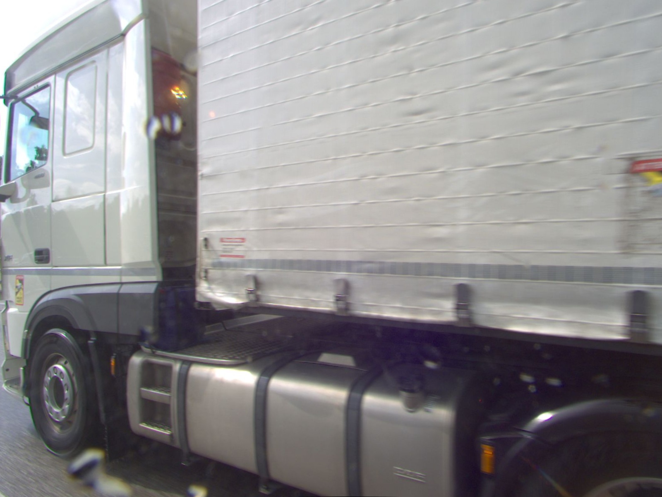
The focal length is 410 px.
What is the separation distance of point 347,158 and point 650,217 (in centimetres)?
110

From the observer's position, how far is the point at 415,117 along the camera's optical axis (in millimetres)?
1663

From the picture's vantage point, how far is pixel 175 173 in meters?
2.46

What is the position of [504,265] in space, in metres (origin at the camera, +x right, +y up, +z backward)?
(0.62, -0.06, -1.43)

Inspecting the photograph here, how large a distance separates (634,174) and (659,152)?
79 millimetres

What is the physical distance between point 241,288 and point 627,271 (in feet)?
5.52

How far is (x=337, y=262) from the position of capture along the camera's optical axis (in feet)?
5.93

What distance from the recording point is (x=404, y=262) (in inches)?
63.7

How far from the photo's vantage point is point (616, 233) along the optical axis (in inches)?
48.7

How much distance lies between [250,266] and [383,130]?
2.98 ft

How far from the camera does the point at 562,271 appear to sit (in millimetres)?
1408

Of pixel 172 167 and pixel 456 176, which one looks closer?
pixel 456 176

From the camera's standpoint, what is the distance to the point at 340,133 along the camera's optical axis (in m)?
1.83

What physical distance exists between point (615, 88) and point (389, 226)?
33.0 inches

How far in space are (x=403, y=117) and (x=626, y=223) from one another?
821 mm

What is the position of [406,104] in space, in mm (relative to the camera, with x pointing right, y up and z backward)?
(287, 525, -1551)

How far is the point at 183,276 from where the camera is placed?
95.8 inches

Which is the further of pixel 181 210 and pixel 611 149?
pixel 181 210

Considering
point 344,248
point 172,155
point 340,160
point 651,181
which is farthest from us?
point 172,155

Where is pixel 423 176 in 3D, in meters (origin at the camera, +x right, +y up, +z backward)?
(0.35, 0.26, -1.52)

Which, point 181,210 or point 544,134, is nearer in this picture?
point 544,134

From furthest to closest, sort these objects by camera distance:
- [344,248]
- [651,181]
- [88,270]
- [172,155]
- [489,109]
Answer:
[88,270] > [172,155] > [344,248] > [489,109] > [651,181]

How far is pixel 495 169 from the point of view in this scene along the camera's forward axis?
1414mm
